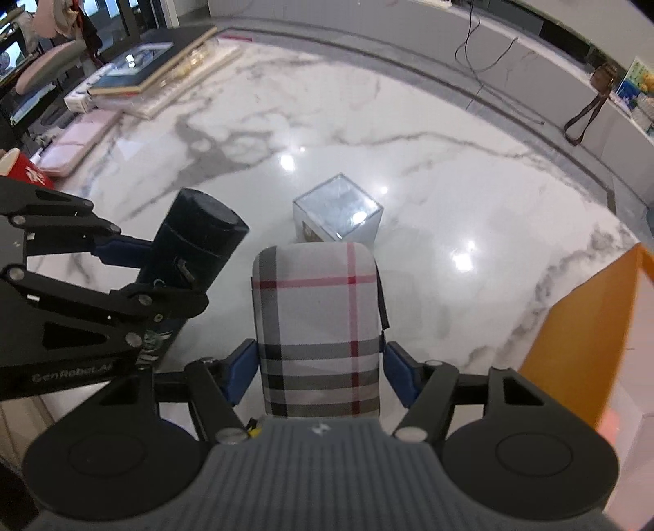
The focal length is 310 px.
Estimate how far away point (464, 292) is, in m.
0.21
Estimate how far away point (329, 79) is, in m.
0.35
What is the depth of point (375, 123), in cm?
29.8
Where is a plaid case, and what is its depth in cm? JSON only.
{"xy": [314, 293], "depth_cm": 11.7}
